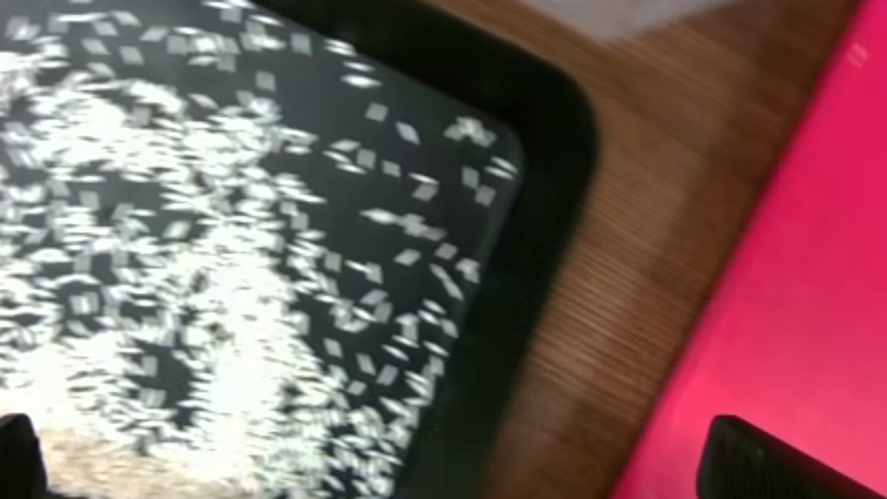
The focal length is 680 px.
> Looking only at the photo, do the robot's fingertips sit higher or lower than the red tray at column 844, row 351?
lower
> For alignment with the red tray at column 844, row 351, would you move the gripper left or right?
right
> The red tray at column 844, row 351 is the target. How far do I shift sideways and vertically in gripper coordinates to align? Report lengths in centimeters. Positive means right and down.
[18.1, 9.1]
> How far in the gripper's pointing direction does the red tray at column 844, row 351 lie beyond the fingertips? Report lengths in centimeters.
13.9
